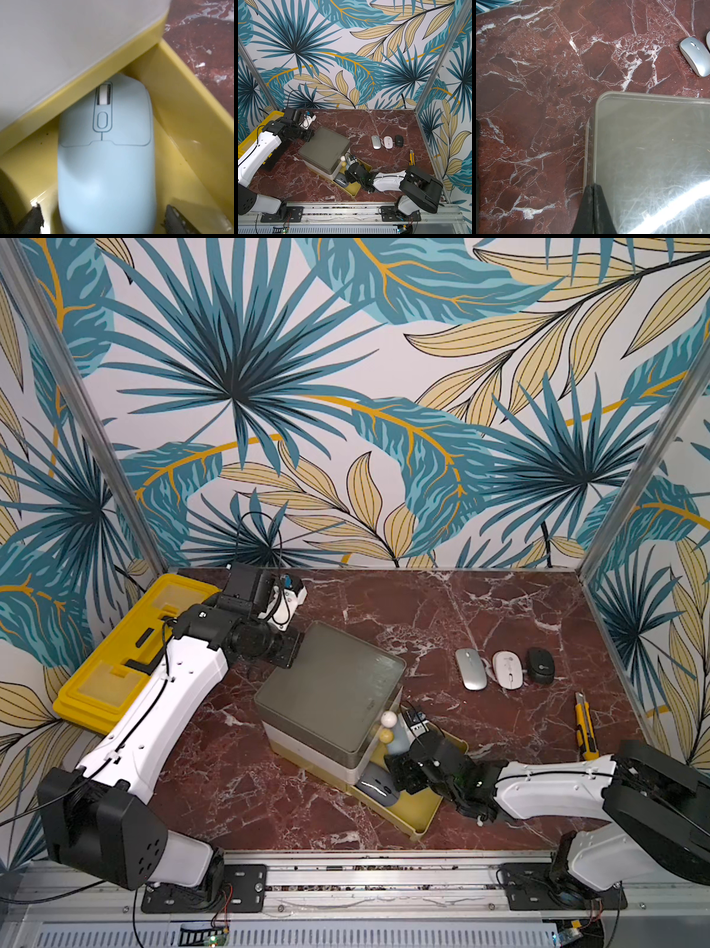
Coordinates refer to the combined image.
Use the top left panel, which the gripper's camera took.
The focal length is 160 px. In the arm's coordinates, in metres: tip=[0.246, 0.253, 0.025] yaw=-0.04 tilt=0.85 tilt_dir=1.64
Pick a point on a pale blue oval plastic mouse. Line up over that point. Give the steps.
Pale blue oval plastic mouse: pixel (106, 172)
Going straight down, the gripper lands at: (103, 215)
Gap right in the picture: about 0.004 m
Gap up in the picture: about 0.021 m
Picture right, in the arm's axes = (cos(yaw), sin(yaw)) = (cos(-0.04), sin(-0.04)) = (0.999, -0.040)
Picture up, in the arm's axes = (-sin(yaw), cos(yaw)) = (0.040, 0.999)
Move = gap right * picture right + gap up * picture up = 0.004 * (0.999, -0.040) + 0.021 * (0.040, 0.999) = (0.005, 0.021) m
Target = tip + move = (0.246, 0.253) + (0.005, 0.021) = (0.251, 0.274) m
Distance to move = sqrt(0.005^2 + 0.021^2) = 0.022 m
Lined up already (within 0.02 m)? 0.022 >= 0.02, so no
